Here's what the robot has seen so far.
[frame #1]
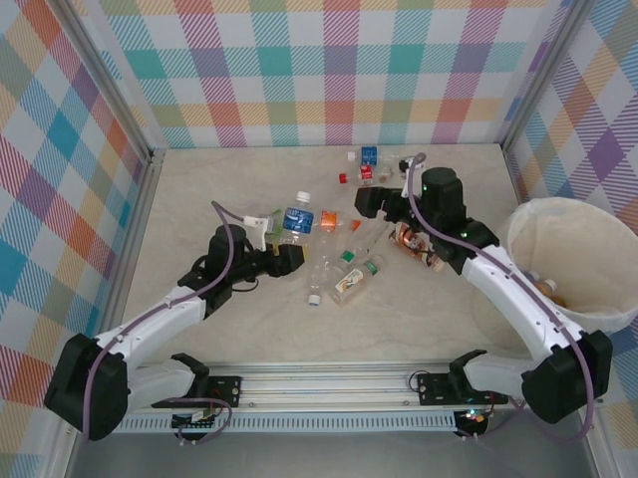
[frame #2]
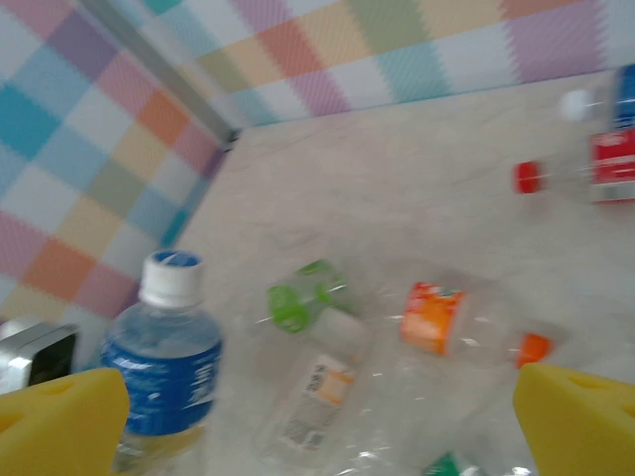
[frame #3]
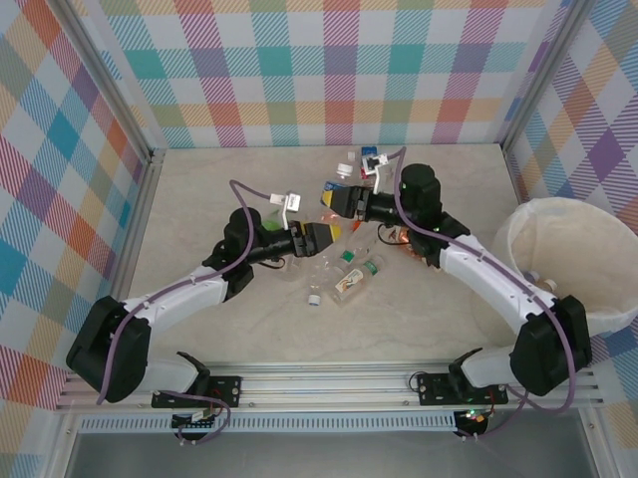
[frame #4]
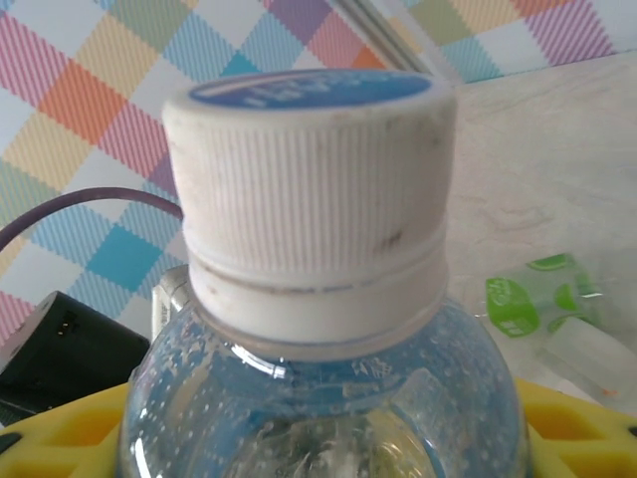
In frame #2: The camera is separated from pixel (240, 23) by 23 inches.
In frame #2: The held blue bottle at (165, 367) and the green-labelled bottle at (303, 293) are 9 inches apart.
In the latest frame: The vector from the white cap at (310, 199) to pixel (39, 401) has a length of 8 inches.
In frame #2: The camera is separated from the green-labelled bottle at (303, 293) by 16 inches.
